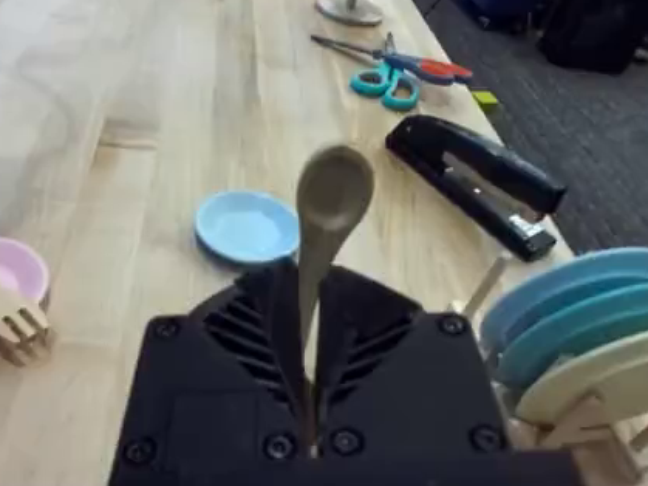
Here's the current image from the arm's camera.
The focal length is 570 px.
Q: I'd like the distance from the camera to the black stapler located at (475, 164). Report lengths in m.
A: 0.494 meters
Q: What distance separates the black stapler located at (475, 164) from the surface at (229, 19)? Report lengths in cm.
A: 39.5 centimeters
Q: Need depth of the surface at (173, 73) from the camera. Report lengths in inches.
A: 22.6 inches
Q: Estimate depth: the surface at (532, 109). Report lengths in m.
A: 2.910 meters
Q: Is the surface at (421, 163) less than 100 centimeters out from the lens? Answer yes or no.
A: Yes
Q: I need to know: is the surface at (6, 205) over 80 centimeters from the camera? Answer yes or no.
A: No
